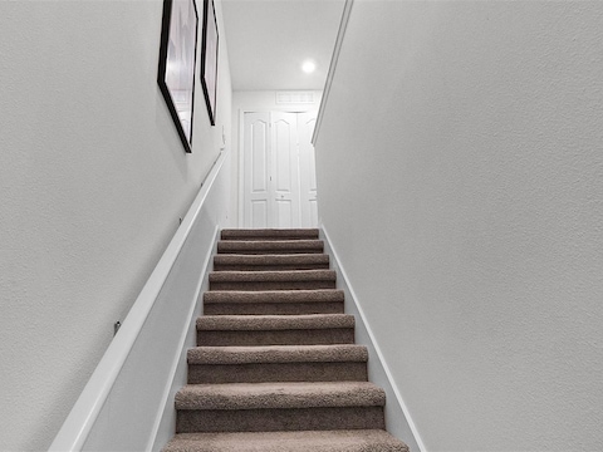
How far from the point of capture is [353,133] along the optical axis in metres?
2.25

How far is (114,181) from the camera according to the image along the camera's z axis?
3.36 ft

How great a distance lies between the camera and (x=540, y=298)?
78 cm

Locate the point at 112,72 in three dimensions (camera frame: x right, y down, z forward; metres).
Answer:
(-0.51, -0.41, 1.02)

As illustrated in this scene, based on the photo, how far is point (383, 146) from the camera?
67.8 inches

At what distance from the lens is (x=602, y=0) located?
25.3 inches

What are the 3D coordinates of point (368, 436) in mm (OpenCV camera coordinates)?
(248, 795, 1529)

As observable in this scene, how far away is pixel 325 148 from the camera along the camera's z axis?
123 inches

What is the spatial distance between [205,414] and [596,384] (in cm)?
134

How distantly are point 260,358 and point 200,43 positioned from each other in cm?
209

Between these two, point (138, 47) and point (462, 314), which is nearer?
point (462, 314)

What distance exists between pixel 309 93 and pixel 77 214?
18.4 feet

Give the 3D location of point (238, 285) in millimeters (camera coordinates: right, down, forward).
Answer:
(-431, 401, 2631)

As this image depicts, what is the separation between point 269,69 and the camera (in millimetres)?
5459

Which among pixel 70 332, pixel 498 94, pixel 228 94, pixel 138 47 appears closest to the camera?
pixel 70 332

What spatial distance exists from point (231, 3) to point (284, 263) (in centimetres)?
300

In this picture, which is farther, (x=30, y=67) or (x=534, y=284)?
(x=534, y=284)

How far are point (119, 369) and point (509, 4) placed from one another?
3.75ft

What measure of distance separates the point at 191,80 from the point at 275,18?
280 centimetres

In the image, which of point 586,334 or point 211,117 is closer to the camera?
point 586,334

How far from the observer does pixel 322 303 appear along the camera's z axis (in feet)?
7.86

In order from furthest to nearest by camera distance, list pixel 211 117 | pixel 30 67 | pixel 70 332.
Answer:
pixel 211 117, pixel 70 332, pixel 30 67

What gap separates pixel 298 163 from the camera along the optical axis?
576cm
